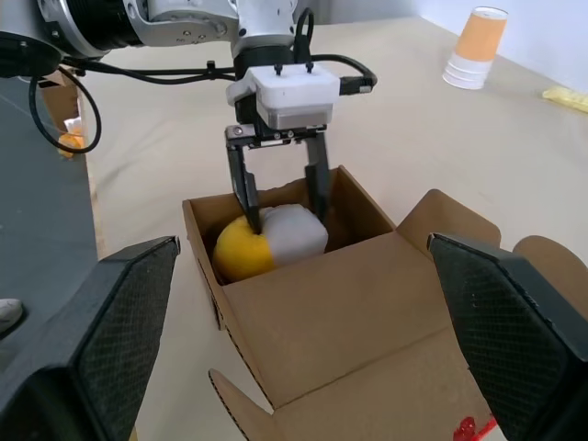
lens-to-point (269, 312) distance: 22 centimetres
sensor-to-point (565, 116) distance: 55 centimetres
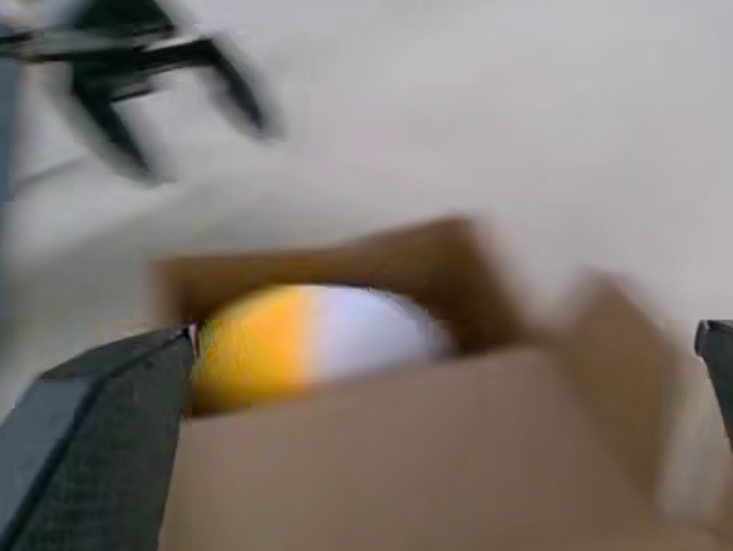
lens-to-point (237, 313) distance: 30 centimetres
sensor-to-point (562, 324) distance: 27 centimetres
